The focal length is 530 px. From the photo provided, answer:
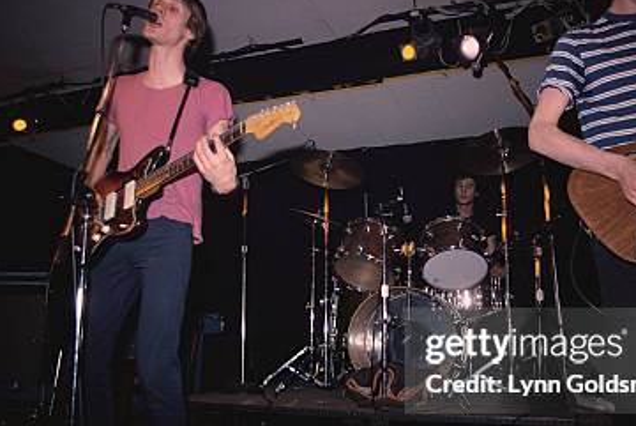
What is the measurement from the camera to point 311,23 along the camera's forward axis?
5241 mm

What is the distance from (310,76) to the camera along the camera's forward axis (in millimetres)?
5392

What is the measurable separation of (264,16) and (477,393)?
13.1 feet

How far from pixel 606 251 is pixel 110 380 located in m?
2.22

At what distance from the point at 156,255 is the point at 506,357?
3.78 meters

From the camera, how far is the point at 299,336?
25.3 ft

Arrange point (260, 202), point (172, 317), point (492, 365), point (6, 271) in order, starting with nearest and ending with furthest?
point (172, 317) → point (492, 365) → point (6, 271) → point (260, 202)

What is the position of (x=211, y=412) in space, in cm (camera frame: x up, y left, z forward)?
(-173, 93, 448)

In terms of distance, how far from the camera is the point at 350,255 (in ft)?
18.8

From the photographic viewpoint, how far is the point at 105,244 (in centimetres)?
251

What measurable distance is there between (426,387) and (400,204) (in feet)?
9.57

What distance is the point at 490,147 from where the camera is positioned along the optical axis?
18.0 feet

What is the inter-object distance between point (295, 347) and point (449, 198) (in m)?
3.10

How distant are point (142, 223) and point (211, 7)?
10.7 feet

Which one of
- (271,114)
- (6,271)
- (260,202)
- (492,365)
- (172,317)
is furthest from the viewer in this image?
(260,202)

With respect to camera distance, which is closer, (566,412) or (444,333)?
(566,412)

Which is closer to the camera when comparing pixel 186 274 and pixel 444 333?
pixel 186 274

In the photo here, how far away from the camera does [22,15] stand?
5148 millimetres

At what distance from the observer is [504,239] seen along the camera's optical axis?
18.1ft

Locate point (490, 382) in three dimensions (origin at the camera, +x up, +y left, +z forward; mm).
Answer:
(-1511, -1526, 4654)

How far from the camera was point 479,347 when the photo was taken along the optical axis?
16.7ft

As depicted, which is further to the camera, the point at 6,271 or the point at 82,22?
the point at 6,271

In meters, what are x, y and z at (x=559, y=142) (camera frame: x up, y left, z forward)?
(0.28, -0.97, 2.16)
